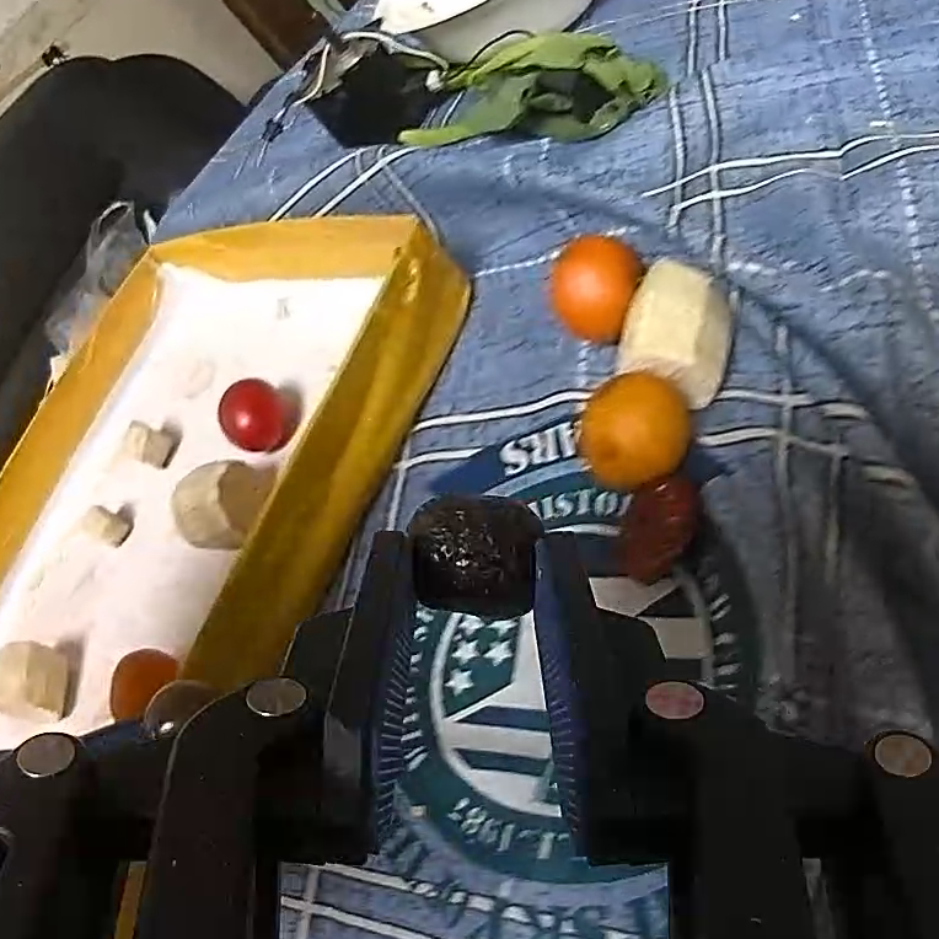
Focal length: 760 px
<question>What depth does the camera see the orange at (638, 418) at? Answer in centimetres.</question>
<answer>19.6 centimetres</answer>
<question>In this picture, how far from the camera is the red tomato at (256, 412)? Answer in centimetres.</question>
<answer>29.8 centimetres</answer>
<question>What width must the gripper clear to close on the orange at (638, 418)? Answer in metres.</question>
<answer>0.032 metres</answer>
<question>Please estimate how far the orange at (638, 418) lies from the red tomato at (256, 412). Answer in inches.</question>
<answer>6.5 inches</answer>
